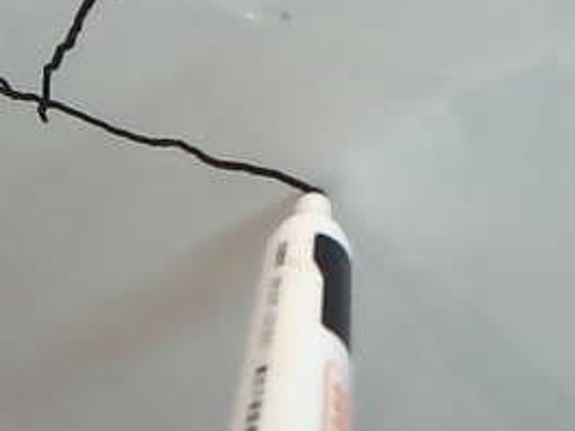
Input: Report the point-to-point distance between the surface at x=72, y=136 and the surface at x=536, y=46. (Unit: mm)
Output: 111 mm
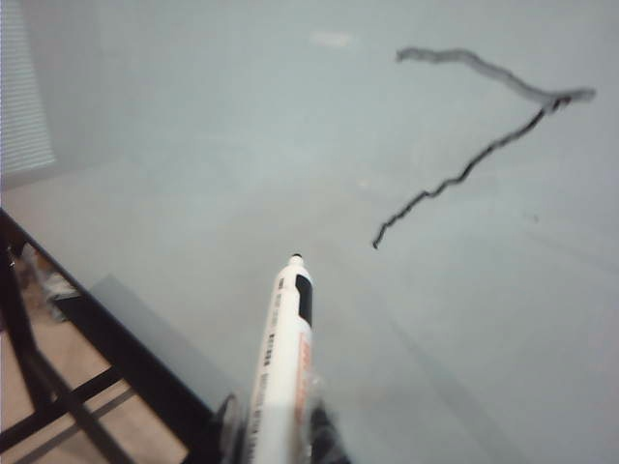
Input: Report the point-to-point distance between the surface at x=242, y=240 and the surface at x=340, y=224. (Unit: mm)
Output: 85 mm
